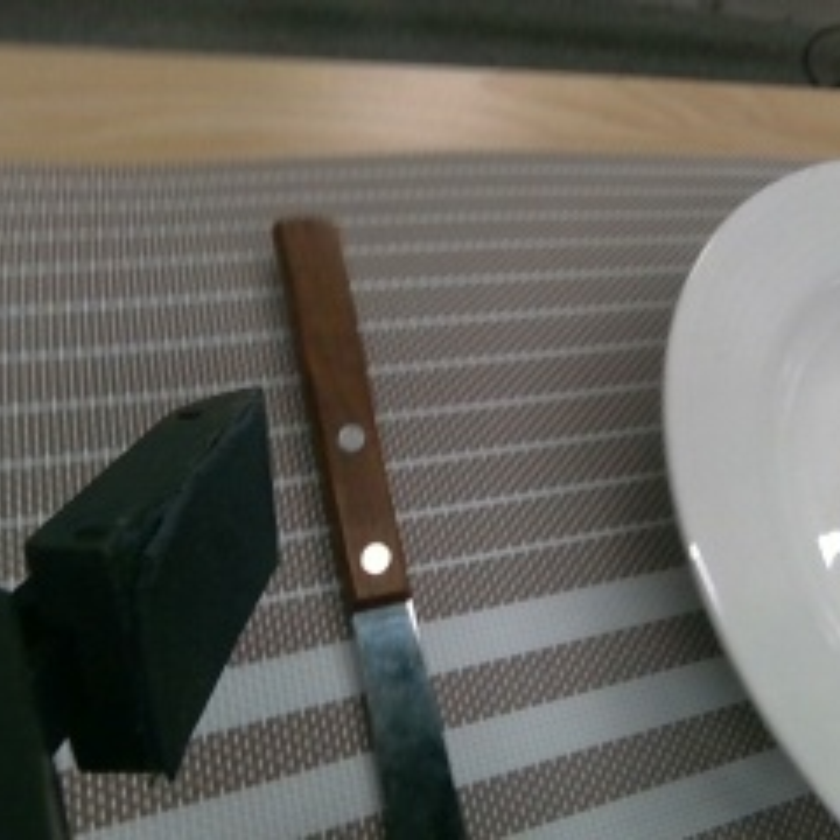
Depth-wise, the grey-and-white striped woven placemat or the brown wooden handle: which comes first? Reply in plain English.

The brown wooden handle is closer to the camera.

Check whether the width of the brown wooden handle is under 3.1 cm. Return a boolean.

True

